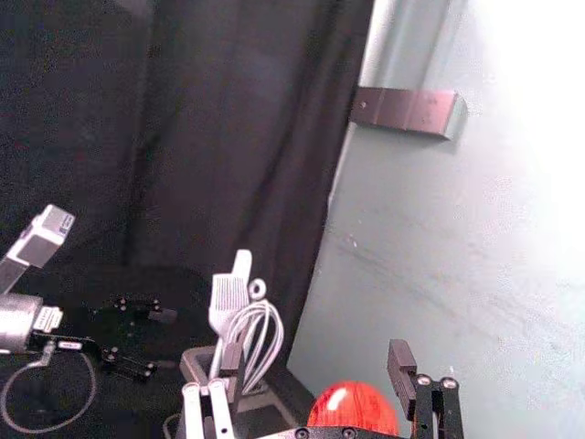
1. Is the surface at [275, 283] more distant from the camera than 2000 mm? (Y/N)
N
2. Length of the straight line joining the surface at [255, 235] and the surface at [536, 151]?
65.3 cm
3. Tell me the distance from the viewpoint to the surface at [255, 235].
97.5 cm
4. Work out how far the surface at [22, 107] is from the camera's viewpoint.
63.6 cm
